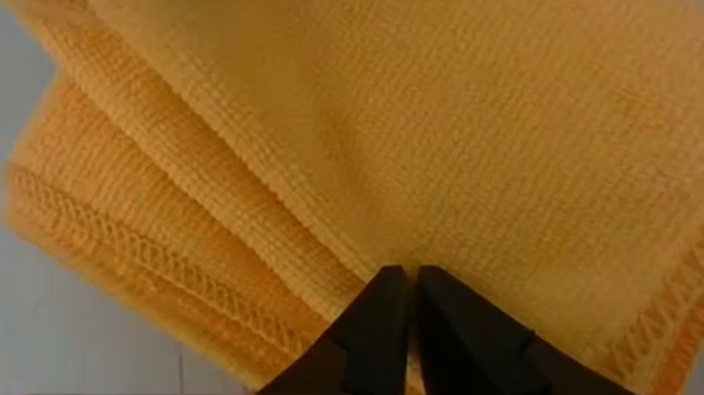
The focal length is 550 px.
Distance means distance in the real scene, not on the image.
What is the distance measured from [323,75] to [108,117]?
1.82 inches

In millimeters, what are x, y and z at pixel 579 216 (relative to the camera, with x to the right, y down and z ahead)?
(41, 3, 96)

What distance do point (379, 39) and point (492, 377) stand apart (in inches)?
2.83

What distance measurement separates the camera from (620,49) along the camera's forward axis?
10.1cm

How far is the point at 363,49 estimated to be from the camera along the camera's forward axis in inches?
4.36

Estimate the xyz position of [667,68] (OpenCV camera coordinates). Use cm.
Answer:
(5.8, -2.4, 9.8)

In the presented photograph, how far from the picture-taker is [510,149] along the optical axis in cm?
10.1

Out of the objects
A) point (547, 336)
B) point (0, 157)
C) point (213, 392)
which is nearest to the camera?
point (547, 336)

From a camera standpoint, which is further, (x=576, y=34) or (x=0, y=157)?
(x=0, y=157)

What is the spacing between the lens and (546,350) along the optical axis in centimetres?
6.9

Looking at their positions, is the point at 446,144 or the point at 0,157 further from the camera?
the point at 0,157

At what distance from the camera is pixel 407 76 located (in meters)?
0.108

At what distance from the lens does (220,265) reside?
0.106 meters

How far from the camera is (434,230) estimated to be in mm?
100

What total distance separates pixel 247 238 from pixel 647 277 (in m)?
0.072

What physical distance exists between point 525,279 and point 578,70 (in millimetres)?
41

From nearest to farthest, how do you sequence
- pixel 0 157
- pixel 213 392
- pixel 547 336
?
pixel 547 336, pixel 213 392, pixel 0 157

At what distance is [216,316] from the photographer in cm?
10.5

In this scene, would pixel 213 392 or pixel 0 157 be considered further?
pixel 0 157

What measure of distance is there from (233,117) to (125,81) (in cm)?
2.6

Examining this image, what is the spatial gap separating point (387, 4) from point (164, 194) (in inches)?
2.33

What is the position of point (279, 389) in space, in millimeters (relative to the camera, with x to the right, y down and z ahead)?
(-8, 21, 60)

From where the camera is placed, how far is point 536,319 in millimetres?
93
